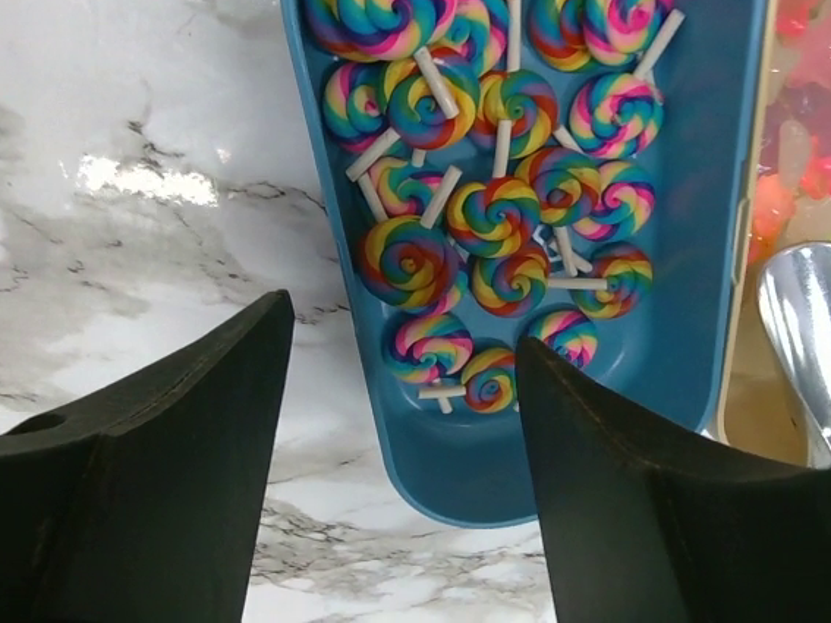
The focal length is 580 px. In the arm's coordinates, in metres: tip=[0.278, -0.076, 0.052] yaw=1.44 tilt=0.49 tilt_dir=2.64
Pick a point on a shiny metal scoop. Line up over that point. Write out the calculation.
Shiny metal scoop: pixel (821, 289)
Going straight down, the gripper lands at: (382, 297)
Offset right in the picture ~ 0.131 m
Offset up in the picture ~ 0.003 m
Picture right, in the arm's axes = (cos(yaw), sin(yaw)) = (cos(1.44), sin(1.44)) = (0.130, 0.991)
Picture up, in the arm's axes = (-sin(yaw), cos(yaw)) = (-0.991, 0.130)
Move = offset right * picture right + offset up * picture up = 0.131 * (0.130, 0.991) + 0.003 * (-0.991, 0.130) = (0.014, 0.130) m
New position = tip + move = (0.278, -0.076) + (0.014, 0.130) = (0.292, 0.054) m
Length of the move = sqrt(0.014**2 + 0.130**2) = 0.131 m
Lined up already (within 0.02 m)? 0.131 >= 0.02, so no
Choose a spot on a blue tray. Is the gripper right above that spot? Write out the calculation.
Blue tray: pixel (456, 465)
Going straight down, the gripper lands at: (382, 297)
Offset right in the picture ~ 0.021 m
Offset up in the picture ~ -0.060 m
Picture right, in the arm's axes = (cos(yaw), sin(yaw)) = (cos(1.44), sin(1.44)) = (0.130, 0.991)
Picture up, in the arm's axes = (-sin(yaw), cos(yaw)) = (-0.991, 0.130)
Move = offset right * picture right + offset up * picture up = 0.021 * (0.130, 0.991) + (-0.060) * (-0.991, 0.130) = (0.062, 0.013) m
New position = tip + move = (0.278, -0.076) + (0.062, 0.013) = (0.340, -0.063) m
Length of the move = sqrt(0.062**2 + 0.013**2) = 0.063 m
Lined up (within 0.02 m)? 0.063 >= 0.02, so no
